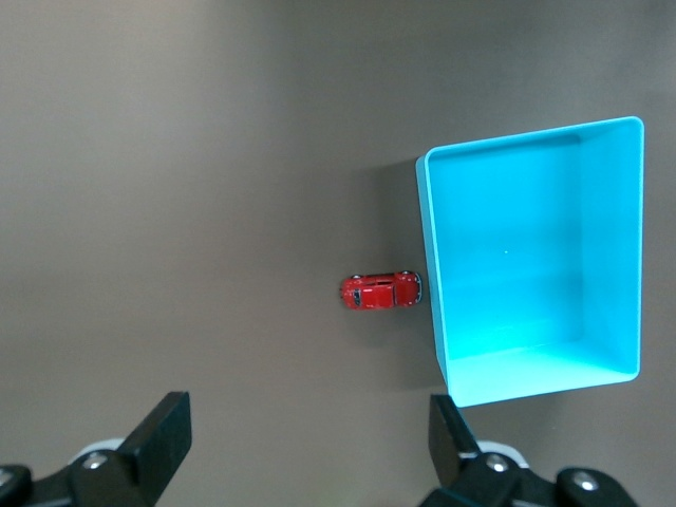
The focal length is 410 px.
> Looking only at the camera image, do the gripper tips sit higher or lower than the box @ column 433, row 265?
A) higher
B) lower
B
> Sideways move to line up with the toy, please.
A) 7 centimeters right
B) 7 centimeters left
A
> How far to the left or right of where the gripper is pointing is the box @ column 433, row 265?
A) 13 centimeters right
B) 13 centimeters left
A
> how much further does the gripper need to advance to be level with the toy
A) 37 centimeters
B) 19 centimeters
A
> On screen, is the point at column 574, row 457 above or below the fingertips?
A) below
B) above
A
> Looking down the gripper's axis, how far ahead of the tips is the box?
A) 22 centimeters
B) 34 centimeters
B
